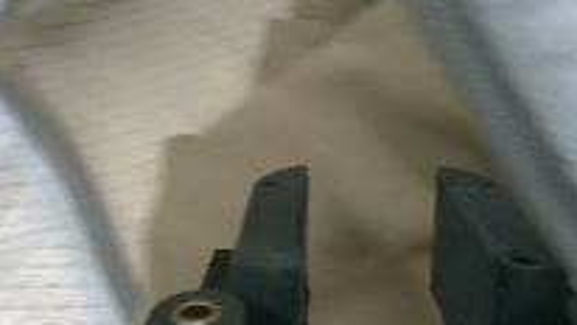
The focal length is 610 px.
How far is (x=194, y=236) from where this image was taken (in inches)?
6.64

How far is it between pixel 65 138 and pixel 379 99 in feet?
0.316

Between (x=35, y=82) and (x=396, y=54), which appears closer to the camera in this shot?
(x=396, y=54)

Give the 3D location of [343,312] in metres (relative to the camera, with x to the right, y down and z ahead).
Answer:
(0.014, 0.037, 0.150)

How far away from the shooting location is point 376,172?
16.5 cm

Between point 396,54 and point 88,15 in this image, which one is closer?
point 396,54

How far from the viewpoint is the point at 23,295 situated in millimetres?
168

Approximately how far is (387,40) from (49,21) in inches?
4.59

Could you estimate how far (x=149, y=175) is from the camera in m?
0.178

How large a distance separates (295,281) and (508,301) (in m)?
0.025

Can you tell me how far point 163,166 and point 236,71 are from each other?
3.7cm

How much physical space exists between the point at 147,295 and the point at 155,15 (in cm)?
9.5

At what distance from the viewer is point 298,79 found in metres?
0.179

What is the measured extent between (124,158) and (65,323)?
4.9cm

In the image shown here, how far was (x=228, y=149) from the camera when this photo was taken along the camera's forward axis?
17.6 centimetres

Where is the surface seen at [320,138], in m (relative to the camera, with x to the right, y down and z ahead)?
(0.009, -0.007, 0.172)

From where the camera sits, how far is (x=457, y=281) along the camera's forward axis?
0.275 ft

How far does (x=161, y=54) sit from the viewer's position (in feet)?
0.651

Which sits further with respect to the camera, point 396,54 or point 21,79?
point 21,79

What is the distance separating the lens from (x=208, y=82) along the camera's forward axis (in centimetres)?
18.9

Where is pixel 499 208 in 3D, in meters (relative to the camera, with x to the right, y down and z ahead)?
(0.030, 0.007, 0.084)
